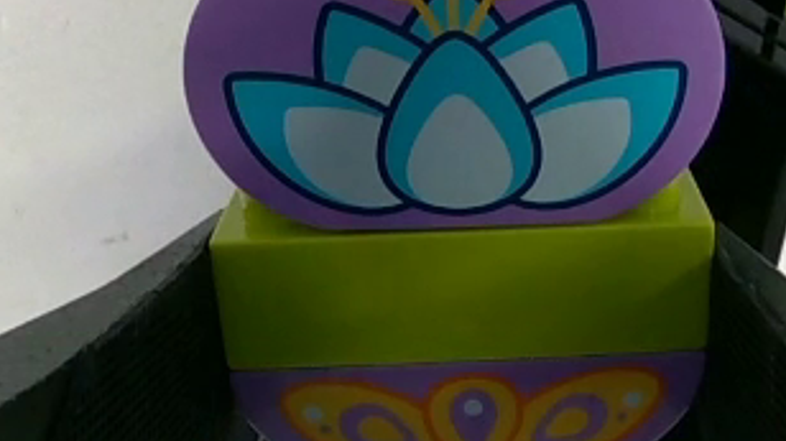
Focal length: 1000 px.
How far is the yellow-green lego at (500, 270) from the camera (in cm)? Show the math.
True size ≈ 6.2 cm
Edges: (214, 285), (711, 260)
Apparent size = √((711 - 214)² + (285 - 260)²) = 498 px
Distance = focal length × true size / apparent size = 1000 × 6.2 / 498 = 12.4 cm
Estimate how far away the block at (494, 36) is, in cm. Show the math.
True size ≈ 5.9 cm
Edges: (186, 47), (717, 29)
Apparent size = √((717 - 186)² + (47 - 29)²) = 531 px
Distance = focal length × true size / apparent size = 1000 × 5.9 / 531 = 11.1 cm
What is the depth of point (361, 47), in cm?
11.0
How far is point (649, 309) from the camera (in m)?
0.128
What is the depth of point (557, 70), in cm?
11.2
